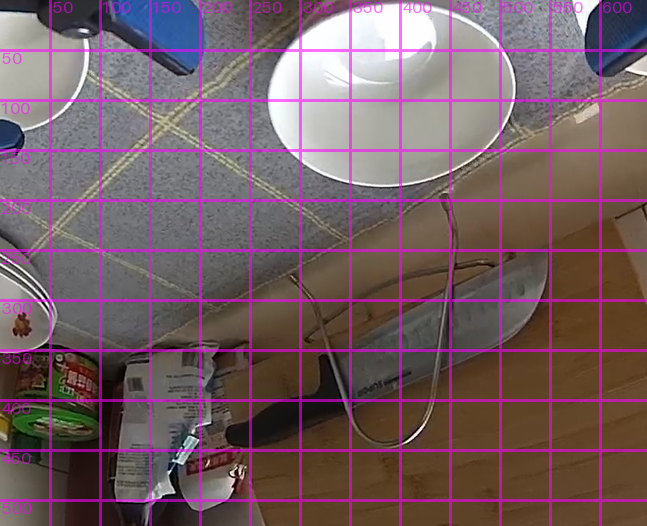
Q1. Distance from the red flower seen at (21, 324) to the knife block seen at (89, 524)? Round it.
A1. ~26 centimetres

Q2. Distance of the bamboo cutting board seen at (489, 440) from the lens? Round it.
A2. ~36 centimetres

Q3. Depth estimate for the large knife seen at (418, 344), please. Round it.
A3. ~39 centimetres

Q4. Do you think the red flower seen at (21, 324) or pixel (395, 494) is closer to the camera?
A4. Pixel (395, 494)

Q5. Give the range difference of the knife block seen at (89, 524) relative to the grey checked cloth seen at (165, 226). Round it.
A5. ~18 centimetres

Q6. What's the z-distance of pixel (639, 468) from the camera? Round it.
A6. ~30 centimetres

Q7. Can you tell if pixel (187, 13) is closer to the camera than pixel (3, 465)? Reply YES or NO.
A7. YES

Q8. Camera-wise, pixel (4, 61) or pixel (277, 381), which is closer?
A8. Pixel (4, 61)

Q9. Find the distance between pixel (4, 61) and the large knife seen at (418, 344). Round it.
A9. ~30 centimetres

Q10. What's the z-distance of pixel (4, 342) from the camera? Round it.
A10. ~49 centimetres

